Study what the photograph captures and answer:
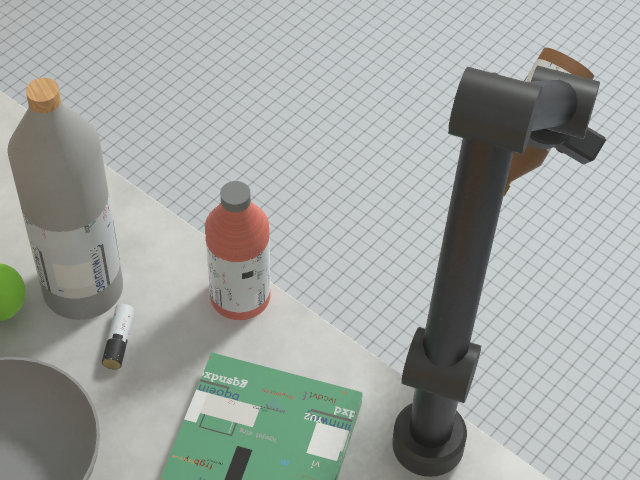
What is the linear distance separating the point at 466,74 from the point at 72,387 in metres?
0.539

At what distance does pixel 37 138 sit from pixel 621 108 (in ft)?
6.002

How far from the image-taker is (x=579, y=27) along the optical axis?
9.868 feet

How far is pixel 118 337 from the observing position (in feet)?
4.727

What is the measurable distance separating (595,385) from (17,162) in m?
1.434

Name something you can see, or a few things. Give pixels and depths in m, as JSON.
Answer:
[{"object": "battery", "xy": [118, 336], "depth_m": 1.441}]

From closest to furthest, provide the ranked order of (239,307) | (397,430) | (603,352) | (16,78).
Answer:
(397,430) → (239,307) → (603,352) → (16,78)

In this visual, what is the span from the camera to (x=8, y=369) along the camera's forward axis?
1.377m

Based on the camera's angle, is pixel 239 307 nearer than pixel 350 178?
Yes

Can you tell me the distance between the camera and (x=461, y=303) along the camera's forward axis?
118.9cm

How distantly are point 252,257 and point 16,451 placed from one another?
305 mm

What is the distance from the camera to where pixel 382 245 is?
8.651ft

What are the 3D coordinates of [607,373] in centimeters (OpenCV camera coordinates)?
(51.6, 24.0, 247.2)

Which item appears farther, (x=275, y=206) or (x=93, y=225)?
(x=275, y=206)

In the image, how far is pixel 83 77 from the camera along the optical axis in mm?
2890

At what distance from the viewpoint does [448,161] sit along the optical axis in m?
2.768

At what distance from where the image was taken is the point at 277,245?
2632 mm

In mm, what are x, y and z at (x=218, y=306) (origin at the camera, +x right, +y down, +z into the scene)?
(-109, 71, 1476)
